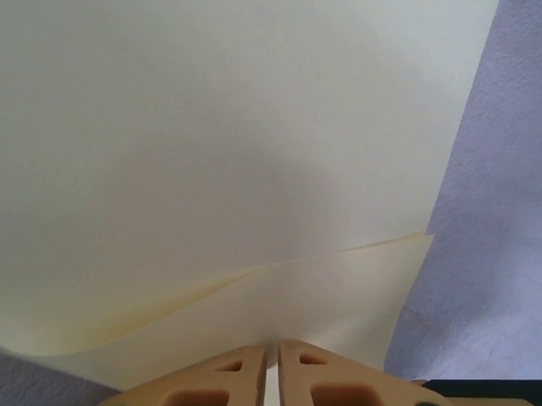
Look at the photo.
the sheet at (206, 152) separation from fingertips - 2 inches
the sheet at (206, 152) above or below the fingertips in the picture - above
